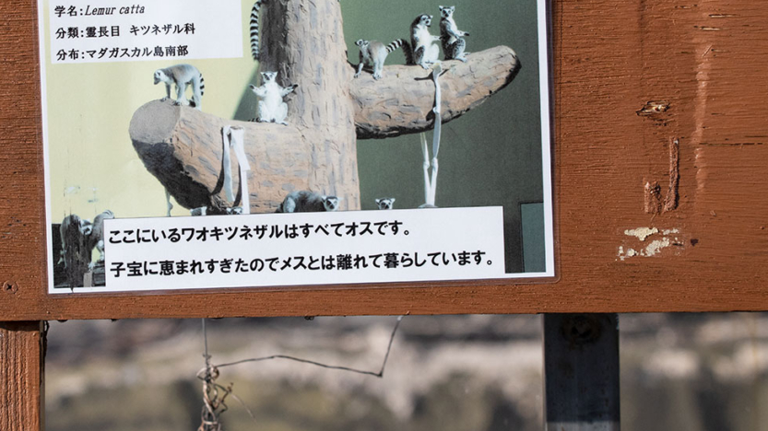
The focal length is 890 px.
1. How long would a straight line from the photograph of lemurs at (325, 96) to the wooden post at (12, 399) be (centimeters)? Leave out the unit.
25.5
